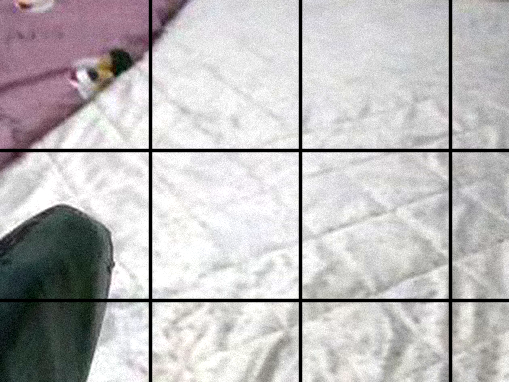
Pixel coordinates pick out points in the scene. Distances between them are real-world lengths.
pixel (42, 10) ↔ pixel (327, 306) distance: 803 mm.
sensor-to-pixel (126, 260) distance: 657 mm.
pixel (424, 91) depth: 939 mm.
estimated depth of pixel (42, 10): 1137 mm.
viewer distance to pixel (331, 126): 862 mm.
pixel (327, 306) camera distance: 594 mm.
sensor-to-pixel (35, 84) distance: 925 mm.
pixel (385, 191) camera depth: 739 mm.
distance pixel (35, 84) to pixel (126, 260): 387 mm.
